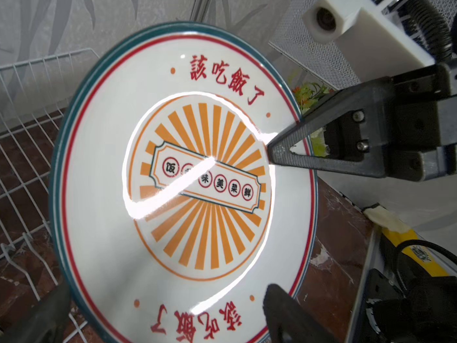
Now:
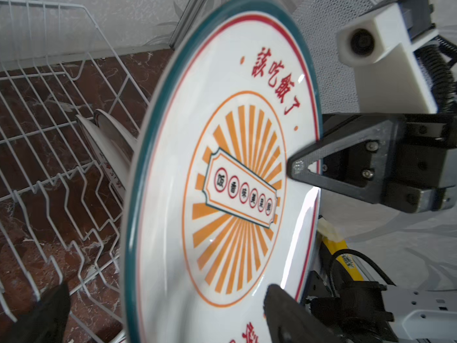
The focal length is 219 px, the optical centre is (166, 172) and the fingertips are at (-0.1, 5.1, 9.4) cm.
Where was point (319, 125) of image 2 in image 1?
[295, 107]
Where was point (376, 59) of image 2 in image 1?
[342, 30]
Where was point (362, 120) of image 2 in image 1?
[344, 92]
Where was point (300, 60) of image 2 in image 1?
[246, 56]
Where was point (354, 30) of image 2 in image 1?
[314, 10]
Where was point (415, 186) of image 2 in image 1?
[416, 149]
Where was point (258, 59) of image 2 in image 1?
[193, 65]
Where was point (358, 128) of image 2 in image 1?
[337, 101]
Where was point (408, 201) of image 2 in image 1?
[413, 168]
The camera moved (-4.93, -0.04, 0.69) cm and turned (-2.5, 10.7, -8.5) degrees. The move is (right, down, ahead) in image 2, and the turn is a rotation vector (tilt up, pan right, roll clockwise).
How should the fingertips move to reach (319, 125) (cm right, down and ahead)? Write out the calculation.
In image 1: (295, 107)
Lens distortion: small
With the camera's turn undone = (295, 107) rotated by (2.5, -10.7, 8.5) degrees = (254, 118)
Disparity in x = 254 - 319 = -65 px
Pixels from centre = 254 - 166 = 88 px
Depth = (focal length * move right - pixels from centre * move ahead) / disparity = (219 * (-4.93) - 88 * 0.69) / (-65) = (-1079.67 - 60.72) / (-65) = -1140.39 / (-65) = 17.5 cm
Right of the camera ~ 12.3 cm
Down from the camera ~ -3.5 cm
Offset = (right, down, depth) - fingertips = (12.3, -3.5, 17.5) - (-0.1, 5.1, 9.4) = (12.4, -8.6, 8.1) cm
If I closed now, would that point be between the fingertips? no
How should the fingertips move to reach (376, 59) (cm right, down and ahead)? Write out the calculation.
In image 1: (342, 30)
Lens distortion: small
With the camera's turn undone = (342, 30) rotated by (2.5, -10.7, 8.5) degrees = (303, 57)
Disparity in x = 303 - 376 = -73 px
Pixels from centre = 303 - 166 = 137 px
Depth = (focal length * move right - pixels from centre * move ahead) / disparity = (219 * (-4.93) - 137 * 0.69) / (-73) = (-1079.67 - 94.53) / (-73) = -1174.2 / (-73) = 16.1 cm
Right of the camera ~ 15.5 cm
Down from the camera ~ -7.7 cm
Offset = (right, down, depth) - fingertips = (15.5, -7.7, 16.1) - (-0.1, 5.1, 9.4) = (15.6, -12.8, 6.7) cm
If I closed now, would that point be between the fingertips? no
